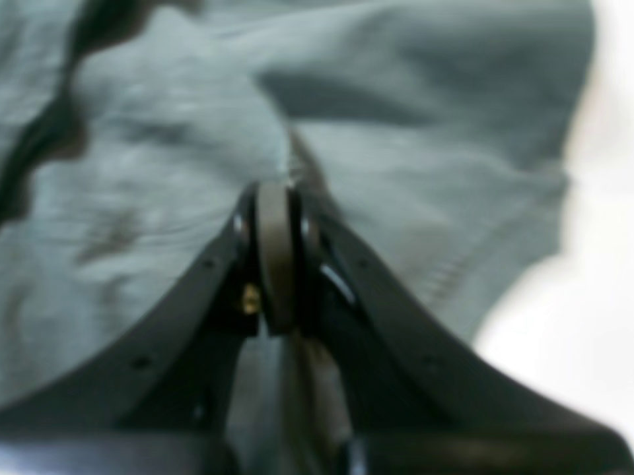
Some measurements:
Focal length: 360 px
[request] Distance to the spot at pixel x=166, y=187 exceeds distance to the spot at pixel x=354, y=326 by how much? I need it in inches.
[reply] approx. 2.3 inches
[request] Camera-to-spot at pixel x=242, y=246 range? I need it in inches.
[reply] approx. 3.6 inches
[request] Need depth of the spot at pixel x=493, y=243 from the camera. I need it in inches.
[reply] approx. 4.8 inches
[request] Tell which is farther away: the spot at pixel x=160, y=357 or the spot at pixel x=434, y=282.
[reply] the spot at pixel x=434, y=282
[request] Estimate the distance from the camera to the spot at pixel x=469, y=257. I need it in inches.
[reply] approx. 4.7 inches
